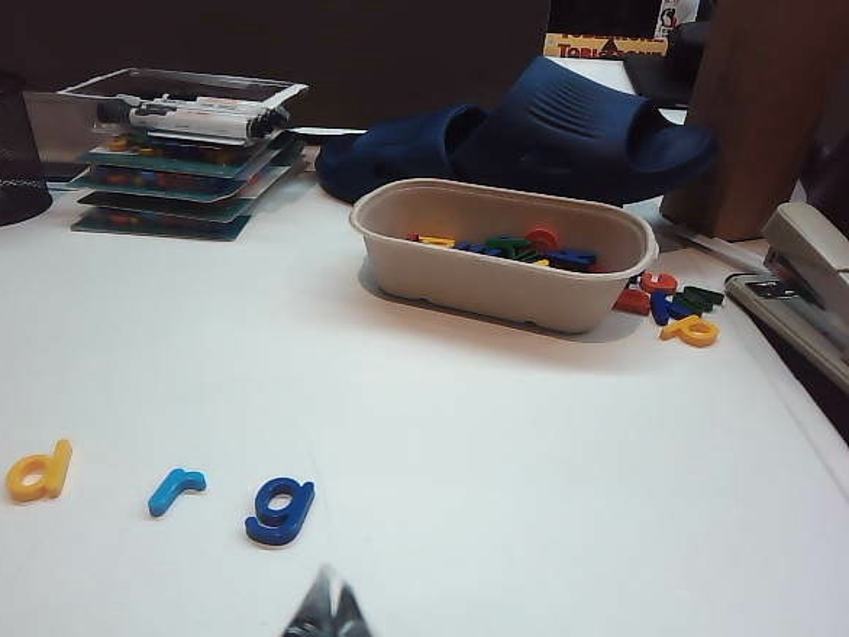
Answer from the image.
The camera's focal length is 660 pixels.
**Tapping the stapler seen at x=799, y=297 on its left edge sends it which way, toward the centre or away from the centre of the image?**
away from the centre

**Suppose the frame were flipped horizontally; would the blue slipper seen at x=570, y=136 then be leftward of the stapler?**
no

